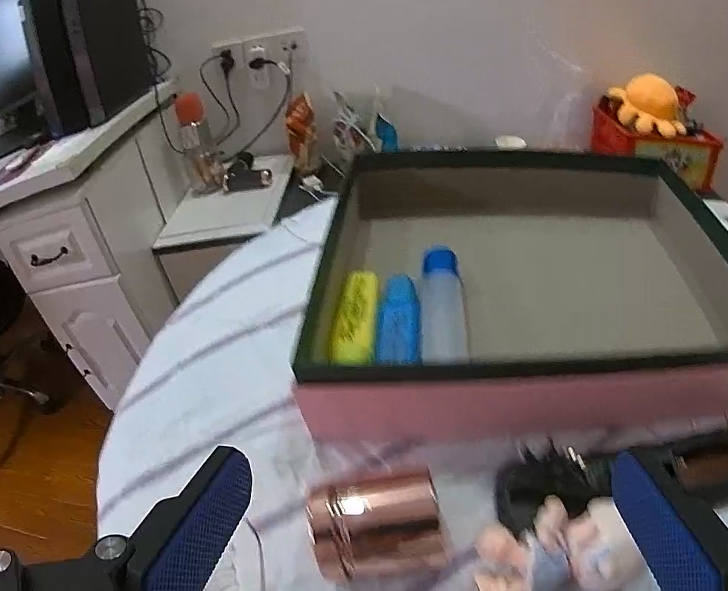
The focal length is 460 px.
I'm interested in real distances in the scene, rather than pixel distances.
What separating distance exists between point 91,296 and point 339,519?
92.0cm

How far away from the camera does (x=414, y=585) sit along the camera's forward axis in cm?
17.1

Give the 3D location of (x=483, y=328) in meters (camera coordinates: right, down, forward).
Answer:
(0.075, 0.021, 0.283)

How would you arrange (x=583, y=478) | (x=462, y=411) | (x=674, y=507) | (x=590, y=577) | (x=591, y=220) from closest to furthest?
(x=674, y=507) → (x=590, y=577) → (x=583, y=478) → (x=462, y=411) → (x=591, y=220)

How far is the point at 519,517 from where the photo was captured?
182 mm

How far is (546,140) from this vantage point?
43.86 inches

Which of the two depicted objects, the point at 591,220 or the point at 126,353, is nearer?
the point at 591,220

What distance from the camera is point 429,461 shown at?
221 mm

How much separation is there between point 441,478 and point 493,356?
0.09 m

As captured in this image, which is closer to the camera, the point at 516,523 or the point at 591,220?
the point at 516,523

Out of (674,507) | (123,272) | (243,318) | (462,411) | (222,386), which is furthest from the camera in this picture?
(123,272)

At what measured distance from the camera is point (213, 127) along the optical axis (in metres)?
1.18

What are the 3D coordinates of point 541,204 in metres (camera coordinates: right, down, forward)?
(0.153, -0.082, 0.375)

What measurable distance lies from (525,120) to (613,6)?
0.43 metres

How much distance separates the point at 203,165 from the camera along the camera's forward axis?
3.577 feet

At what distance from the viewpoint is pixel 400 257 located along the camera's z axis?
349 millimetres

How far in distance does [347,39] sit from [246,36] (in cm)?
26.4

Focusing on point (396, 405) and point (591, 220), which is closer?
point (396, 405)

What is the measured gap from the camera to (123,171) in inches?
34.38

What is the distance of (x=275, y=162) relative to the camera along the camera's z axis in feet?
3.92

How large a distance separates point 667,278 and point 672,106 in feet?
2.99

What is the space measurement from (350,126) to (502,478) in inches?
39.41

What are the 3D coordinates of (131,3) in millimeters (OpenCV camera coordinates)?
(-602, -718, 858)
